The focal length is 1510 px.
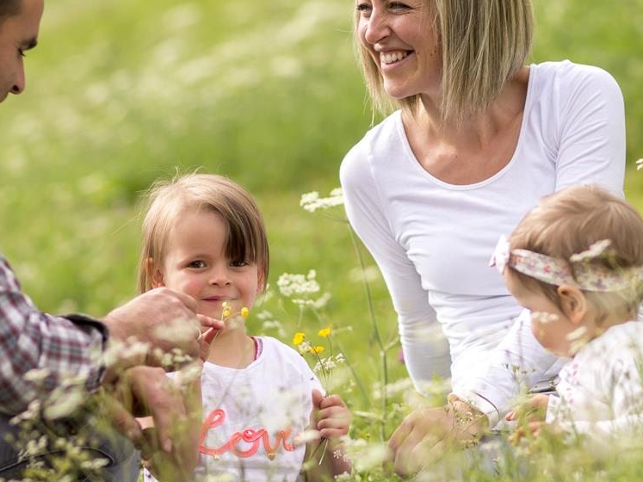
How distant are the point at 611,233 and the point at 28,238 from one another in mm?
7382

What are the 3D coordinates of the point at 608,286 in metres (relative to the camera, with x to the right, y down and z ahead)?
(0.74, 0.12, 3.83)

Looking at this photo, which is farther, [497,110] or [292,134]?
[292,134]

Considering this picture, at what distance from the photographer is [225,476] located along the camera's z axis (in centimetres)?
347

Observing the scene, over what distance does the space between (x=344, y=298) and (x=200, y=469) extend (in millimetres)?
3547

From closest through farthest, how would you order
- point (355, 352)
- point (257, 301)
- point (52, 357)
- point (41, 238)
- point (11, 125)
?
point (52, 357)
point (257, 301)
point (355, 352)
point (41, 238)
point (11, 125)

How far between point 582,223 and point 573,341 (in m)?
0.48

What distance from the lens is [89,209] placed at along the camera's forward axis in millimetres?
11528

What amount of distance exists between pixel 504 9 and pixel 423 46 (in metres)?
0.29

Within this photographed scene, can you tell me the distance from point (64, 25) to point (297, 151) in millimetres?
11084

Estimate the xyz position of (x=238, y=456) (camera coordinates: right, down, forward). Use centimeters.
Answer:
(-23, 60, 420)

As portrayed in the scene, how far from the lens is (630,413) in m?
3.50

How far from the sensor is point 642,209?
22.0 ft

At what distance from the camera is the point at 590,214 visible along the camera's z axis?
13.0 ft

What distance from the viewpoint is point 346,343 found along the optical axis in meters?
6.92

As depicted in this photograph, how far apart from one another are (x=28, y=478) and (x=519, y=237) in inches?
57.2

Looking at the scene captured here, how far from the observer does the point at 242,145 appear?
11.3m

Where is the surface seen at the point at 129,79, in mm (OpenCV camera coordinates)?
(-1877, -1582, 14963)

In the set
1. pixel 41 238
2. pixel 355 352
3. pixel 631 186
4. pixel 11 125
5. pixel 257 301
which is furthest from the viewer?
pixel 11 125

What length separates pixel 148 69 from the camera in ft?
48.4

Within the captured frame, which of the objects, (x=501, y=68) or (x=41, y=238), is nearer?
(x=501, y=68)

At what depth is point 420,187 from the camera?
4.95 metres

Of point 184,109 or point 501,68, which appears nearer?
point 501,68
